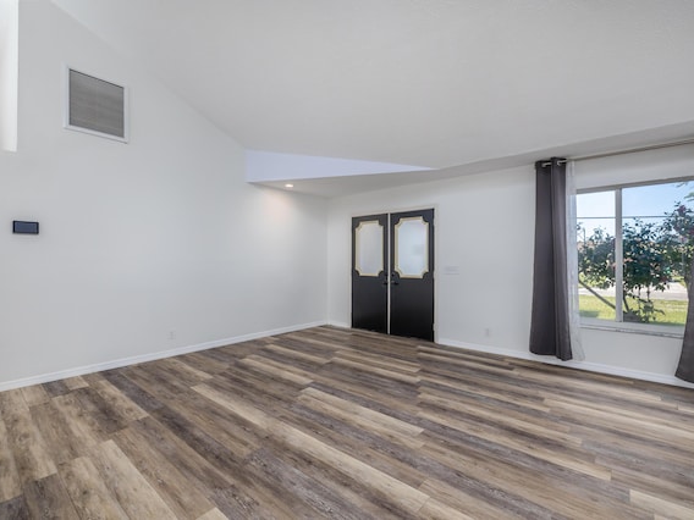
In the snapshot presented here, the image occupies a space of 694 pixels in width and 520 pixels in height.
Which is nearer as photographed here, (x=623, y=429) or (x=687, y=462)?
(x=687, y=462)

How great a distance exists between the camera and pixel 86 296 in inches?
141

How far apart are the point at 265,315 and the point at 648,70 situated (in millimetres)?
5272

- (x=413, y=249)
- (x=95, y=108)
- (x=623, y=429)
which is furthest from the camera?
(x=413, y=249)

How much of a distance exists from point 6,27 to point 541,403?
6862 millimetres

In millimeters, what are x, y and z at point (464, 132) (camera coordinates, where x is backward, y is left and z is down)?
(-3394, -1277, -1376)

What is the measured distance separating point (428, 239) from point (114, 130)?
4463 mm

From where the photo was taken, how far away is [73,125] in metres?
3.52

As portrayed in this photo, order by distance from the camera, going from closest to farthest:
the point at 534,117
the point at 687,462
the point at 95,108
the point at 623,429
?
the point at 687,462
the point at 623,429
the point at 534,117
the point at 95,108

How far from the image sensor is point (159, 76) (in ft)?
13.3

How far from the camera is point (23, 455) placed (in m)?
2.12

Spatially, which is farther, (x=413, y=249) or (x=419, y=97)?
(x=413, y=249)

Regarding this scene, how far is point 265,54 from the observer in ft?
9.83

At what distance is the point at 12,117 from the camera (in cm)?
330

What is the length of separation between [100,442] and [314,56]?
11.4 feet

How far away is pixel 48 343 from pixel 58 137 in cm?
218

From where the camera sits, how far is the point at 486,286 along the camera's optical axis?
4.52 m

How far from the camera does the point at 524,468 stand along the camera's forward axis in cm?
197

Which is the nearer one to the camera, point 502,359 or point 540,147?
point 540,147

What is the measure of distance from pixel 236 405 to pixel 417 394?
167cm

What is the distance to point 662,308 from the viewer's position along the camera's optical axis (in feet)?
11.4

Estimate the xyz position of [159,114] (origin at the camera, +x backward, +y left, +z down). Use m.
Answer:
(-4.15, 2.43, -1.89)

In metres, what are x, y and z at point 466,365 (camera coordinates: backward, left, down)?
(-3.90, -1.49, 1.31)
